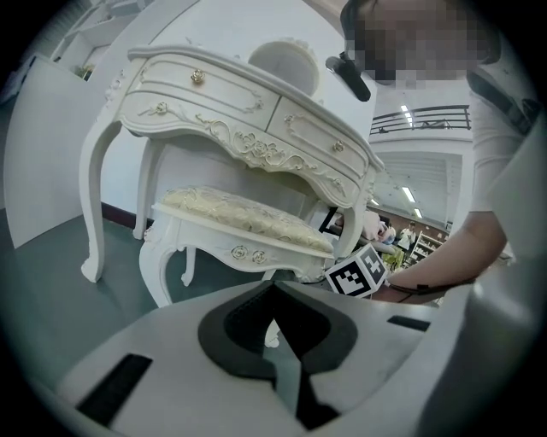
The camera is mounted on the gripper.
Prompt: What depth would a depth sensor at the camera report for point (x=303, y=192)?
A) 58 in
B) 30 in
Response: B)

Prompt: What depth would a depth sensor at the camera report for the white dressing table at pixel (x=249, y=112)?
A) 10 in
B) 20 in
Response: A)

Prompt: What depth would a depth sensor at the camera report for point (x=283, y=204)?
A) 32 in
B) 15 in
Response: A)

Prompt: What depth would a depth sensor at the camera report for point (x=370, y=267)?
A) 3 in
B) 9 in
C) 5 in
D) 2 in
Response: B)

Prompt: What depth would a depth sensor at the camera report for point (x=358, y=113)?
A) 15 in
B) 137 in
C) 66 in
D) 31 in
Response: D)

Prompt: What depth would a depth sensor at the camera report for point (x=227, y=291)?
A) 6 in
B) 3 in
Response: B)

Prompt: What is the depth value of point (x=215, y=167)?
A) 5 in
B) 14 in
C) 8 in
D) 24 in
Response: D)

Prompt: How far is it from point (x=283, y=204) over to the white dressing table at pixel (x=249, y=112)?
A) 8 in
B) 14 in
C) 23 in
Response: C)

